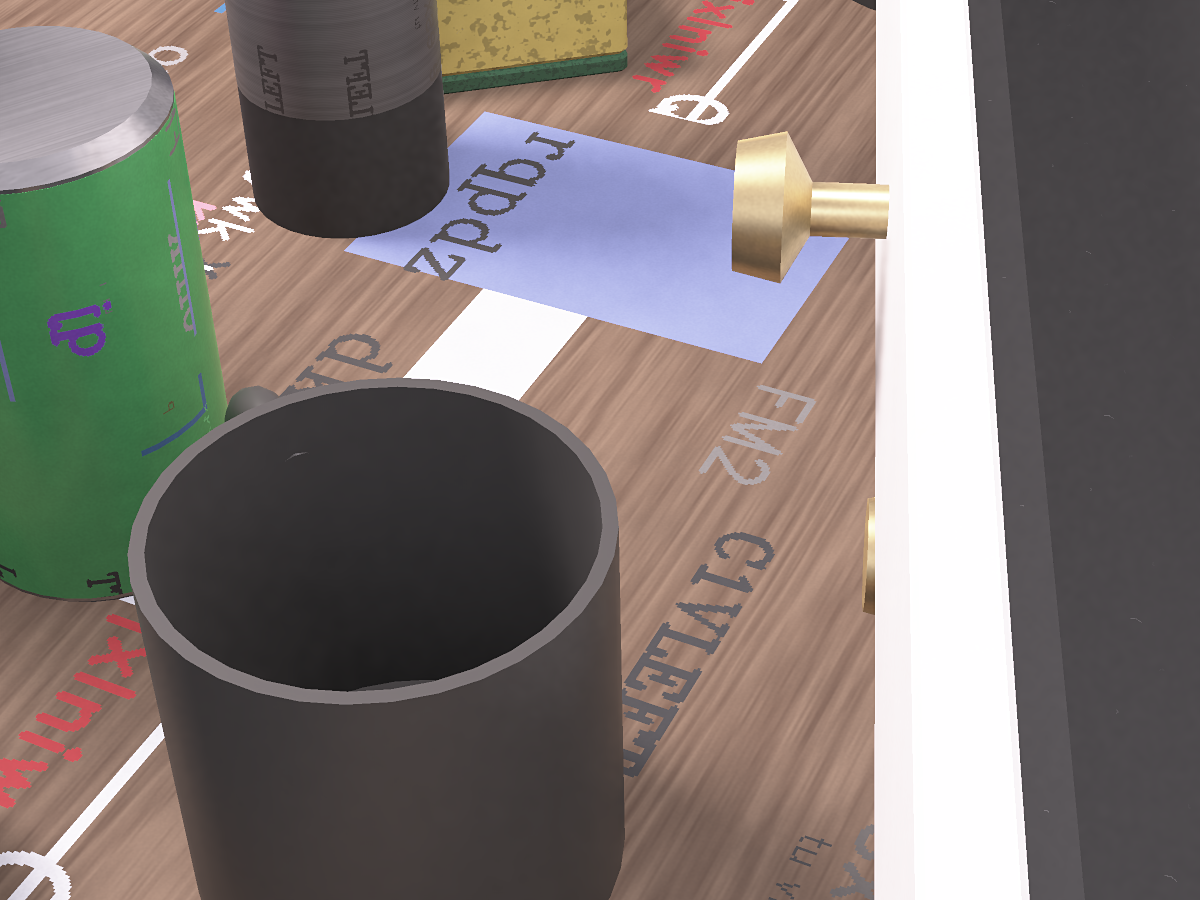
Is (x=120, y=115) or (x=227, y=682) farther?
(x=120, y=115)

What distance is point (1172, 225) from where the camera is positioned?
0.445 m

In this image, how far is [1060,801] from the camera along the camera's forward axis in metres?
0.249

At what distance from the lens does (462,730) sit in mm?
366

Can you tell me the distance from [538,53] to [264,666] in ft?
0.963

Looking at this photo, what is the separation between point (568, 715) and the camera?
383mm

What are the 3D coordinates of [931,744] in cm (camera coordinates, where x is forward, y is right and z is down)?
(23.9, 3.7, 3.3)

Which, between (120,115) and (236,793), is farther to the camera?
(120,115)

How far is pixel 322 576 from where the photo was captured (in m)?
0.451

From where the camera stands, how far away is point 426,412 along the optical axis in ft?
1.401

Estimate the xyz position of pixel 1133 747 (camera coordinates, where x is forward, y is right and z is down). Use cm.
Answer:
(33.2, 8.4, 4.7)

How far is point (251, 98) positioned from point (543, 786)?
0.286 metres

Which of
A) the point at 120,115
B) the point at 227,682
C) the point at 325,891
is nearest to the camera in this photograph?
the point at 227,682

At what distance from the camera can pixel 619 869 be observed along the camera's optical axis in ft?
1.437

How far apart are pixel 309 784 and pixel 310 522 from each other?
83 millimetres

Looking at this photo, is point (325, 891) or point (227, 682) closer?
point (227, 682)

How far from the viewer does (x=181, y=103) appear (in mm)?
686

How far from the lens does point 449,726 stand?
0.364 meters

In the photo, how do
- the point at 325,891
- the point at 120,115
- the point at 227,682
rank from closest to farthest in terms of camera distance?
the point at 227,682 → the point at 325,891 → the point at 120,115

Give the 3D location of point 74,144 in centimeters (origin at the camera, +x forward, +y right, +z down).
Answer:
(43.2, -10.7, -6.2)

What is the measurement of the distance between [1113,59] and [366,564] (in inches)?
8.37

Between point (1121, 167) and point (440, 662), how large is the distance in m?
0.186

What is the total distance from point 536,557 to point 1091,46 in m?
0.188
